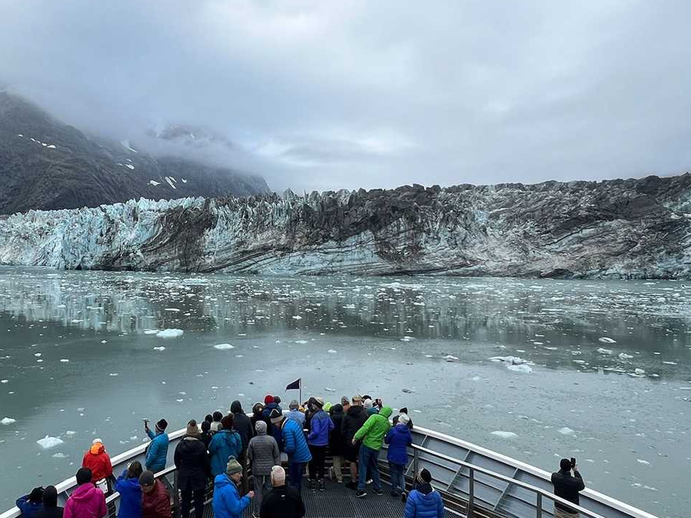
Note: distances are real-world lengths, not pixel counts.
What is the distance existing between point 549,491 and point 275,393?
9.96m

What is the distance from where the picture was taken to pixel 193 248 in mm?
68177

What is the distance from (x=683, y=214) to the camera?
64798 millimetres

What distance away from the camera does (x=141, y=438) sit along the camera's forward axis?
500 inches

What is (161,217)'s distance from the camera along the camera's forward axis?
68637 mm

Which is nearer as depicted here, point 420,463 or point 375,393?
point 420,463

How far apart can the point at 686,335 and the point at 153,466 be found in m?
29.9

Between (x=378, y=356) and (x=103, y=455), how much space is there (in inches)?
707

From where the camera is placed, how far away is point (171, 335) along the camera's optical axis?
27585 millimetres

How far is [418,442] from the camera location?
34.4 feet

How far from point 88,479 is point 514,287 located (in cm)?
5458

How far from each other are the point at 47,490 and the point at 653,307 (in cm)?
4316

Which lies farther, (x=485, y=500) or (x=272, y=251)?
(x=272, y=251)

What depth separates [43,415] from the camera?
562 inches

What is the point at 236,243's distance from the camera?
223 ft

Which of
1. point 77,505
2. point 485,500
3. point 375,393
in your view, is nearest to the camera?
point 77,505

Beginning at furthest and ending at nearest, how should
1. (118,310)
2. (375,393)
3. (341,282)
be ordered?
(341,282) > (118,310) > (375,393)

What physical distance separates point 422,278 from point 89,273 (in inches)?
1568

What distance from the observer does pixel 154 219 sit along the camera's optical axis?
6866 centimetres

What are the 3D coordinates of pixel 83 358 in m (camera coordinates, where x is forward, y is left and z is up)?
(21.73, 10.15, -3.84)

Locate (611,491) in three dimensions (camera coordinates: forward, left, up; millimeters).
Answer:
(11105, -4533, -4061)

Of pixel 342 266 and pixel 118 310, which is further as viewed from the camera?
pixel 342 266

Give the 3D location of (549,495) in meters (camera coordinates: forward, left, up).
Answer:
(6.29, -1.98, -2.36)
